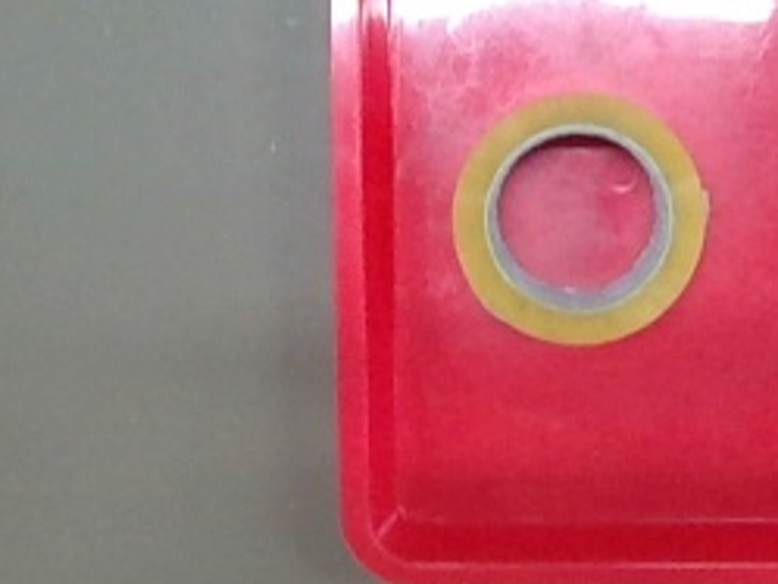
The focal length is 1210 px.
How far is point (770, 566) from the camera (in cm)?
56.9
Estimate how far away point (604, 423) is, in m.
0.59
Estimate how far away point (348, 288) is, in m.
0.56
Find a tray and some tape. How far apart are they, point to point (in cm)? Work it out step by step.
Tray: at (410, 416), depth ≈ 59.1 cm
Tape: at (576, 217), depth ≈ 58.0 cm
Difference in the image plane ≈ 12.6 cm
Depth difference = 59.1 - 58.0 = 1.1 cm
Total distance = sqrt(difference in the image plane^2 + depth difference^2) = sqrt(12.6^2 + 1.1^2) = 12.6 cm
